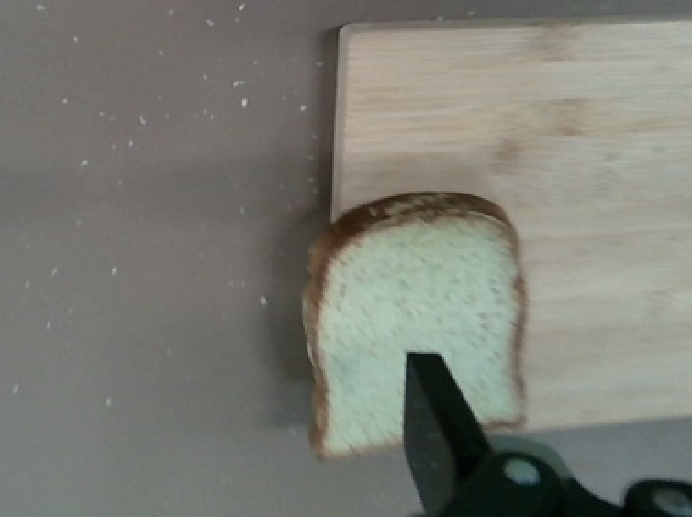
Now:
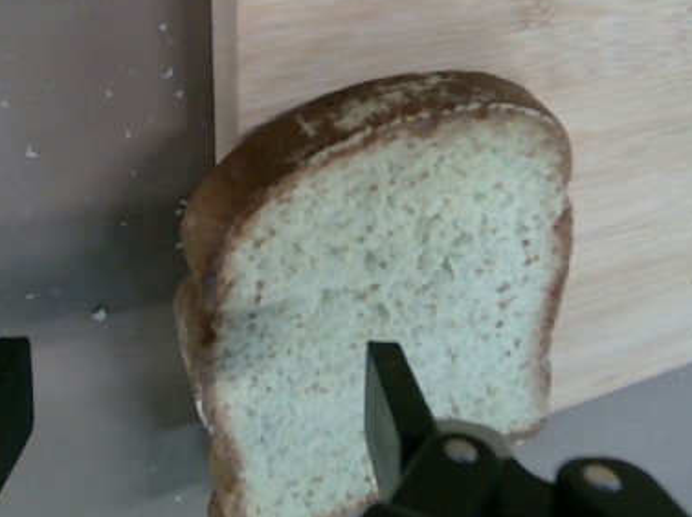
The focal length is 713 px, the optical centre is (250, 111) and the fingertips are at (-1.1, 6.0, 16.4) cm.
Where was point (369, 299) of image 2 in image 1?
[402, 306]
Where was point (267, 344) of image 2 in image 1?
[345, 319]
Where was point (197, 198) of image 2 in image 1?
[317, 240]
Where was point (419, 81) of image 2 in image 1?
[433, 195]
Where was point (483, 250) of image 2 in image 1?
[468, 290]
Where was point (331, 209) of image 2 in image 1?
[381, 253]
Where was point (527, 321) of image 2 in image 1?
[503, 342]
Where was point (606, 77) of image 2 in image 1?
[553, 205]
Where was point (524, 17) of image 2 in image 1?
[496, 168]
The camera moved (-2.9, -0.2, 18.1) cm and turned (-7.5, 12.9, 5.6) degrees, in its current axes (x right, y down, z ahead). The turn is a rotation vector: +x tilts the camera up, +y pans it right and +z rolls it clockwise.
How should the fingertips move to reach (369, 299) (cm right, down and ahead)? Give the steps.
Same point in image 1: (402, 306)
Lens distortion: small
Without the rotation = (402, 306) rotated by (7.5, -12.9, -5.6) degrees = (250, 198)
Shift in x = 250 - 369 = -119 px
Pixels from centre = 250 - 250 = 0 px
Depth = (focal length · move right - pixels from centre · move ahead) / shift = (713 · (-2.9) - 0 · 18.1) / (-119) = (-2067.7 - 0) / (-119) = -2067.7 / (-119) = 17.4 cm
Right of the camera = (x - centre x) · depth / focal length = (369 - 250) · 17.4 / 713 = 2.9 cm
Down from the camera = (y - centre y) · depth / focal length = (299 - 111) · 17.4 / 713 = 4.6 cm
Offset = (right, down, depth) - fingertips = (2.9, 4.6, 17.4) - (-1.1, 6.0, 16.4) = (4.0, -1.4, 1.0) cm
Between the fingers? maybe
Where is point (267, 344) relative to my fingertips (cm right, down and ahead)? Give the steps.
Same point in image 1: (345, 319)
Lens distortion: small
Without the rotation = (345, 319) rotated by (7.5, -12.9, -5.6) degrees = (198, 218)
Shift in y = 218 - 344 = -126 px
Pixels from centre = 218 - 111 = 107 px
Depth = (focal length · move down - pixels from centre · move ahead) / shift = (713 · (-0.2) - 107 · 18.1) / (-126) = (-142.6 - 1936.7) / (-126) = -2079.3 / (-126) = 16.5 cm
Right of the camera = (x - centre x) · depth / focal length = (267 - 250) · 16.5 / 713 = 0.4 cm
Down from the camera = (y - centre y) · depth / focal length = (344 - 111) · 16.5 / 713 = 5.4 cm
Offset = (right, down, depth) - fingertips = (0.4, 5.4, 16.5) - (-1.1, 6.0, 16.4) = (1.5, -0.6, 0.1) cm
Between the fingers? yes
